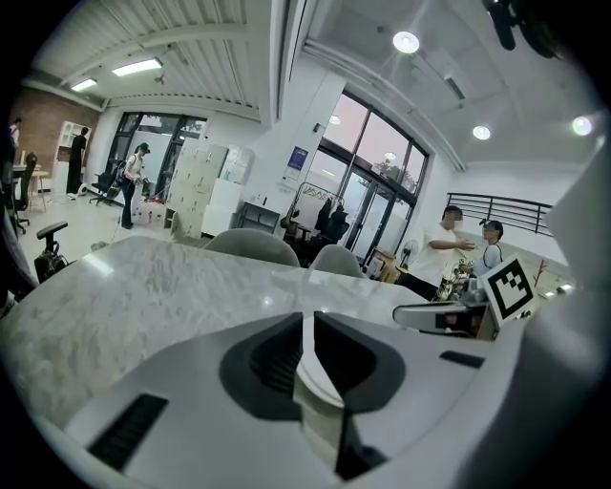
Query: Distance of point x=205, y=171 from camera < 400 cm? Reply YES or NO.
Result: YES
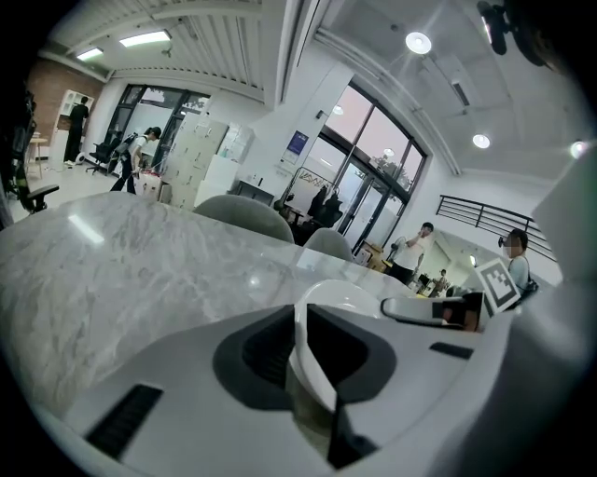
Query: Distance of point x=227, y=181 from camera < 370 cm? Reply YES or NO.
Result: YES
